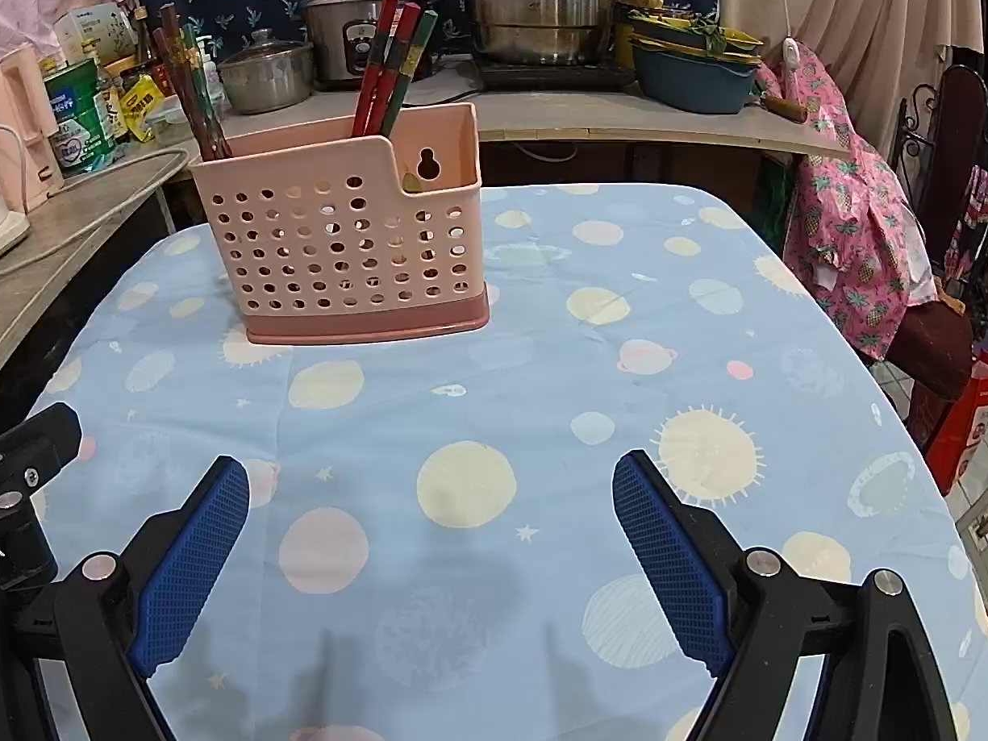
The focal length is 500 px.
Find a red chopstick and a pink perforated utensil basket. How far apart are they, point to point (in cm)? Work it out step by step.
Red chopstick: pixel (391, 2), depth: about 21.9 cm
Pink perforated utensil basket: pixel (324, 243), depth: about 31.3 cm
Gap in the image plane: about 12.4 cm
Depth gap = 31.3 - 21.9 = 9.4 cm
Distance = sqrt(gap in the image plane^2 + depth gap^2) = sqrt(12.4^2 + 9.4^2) = 15.6 cm
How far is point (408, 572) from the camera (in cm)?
22.0
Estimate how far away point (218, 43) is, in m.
1.063
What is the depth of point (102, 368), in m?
0.360
